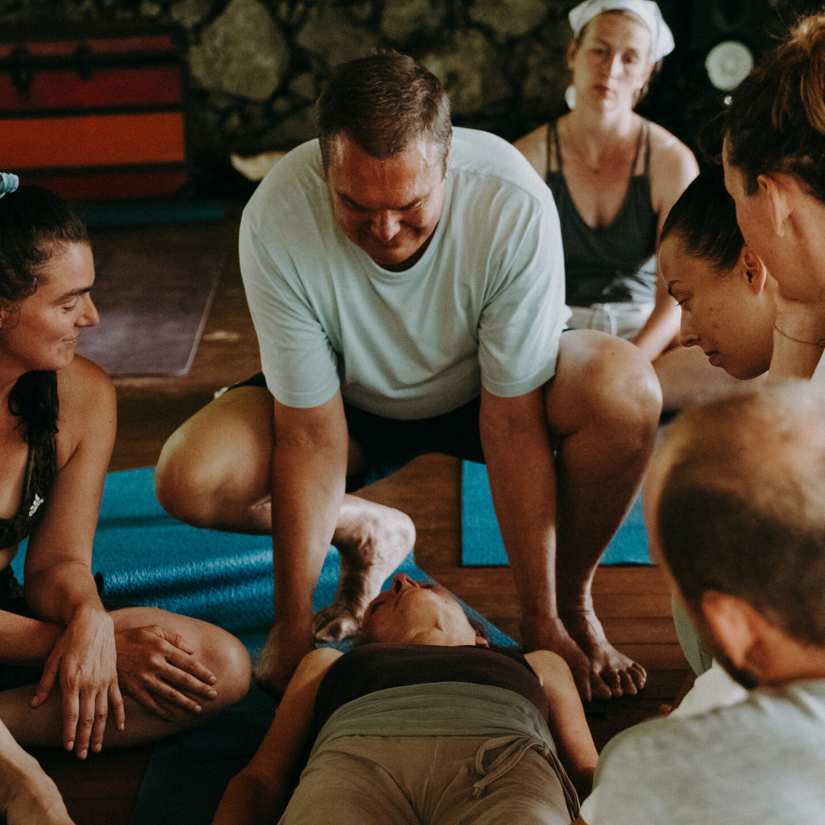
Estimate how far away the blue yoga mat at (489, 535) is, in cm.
257.0
